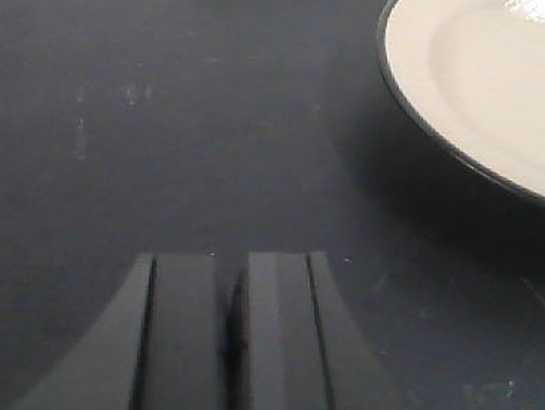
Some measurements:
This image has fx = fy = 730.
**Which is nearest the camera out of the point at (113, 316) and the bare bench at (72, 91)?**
the point at (113, 316)

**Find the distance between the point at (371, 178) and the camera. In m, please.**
about 0.396 m

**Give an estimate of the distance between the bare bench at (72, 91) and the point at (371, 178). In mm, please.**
about 182 mm

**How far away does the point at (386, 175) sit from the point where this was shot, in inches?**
about 15.7 in

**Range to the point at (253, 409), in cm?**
about 8.8 cm

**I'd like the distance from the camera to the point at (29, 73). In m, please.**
about 0.437 m

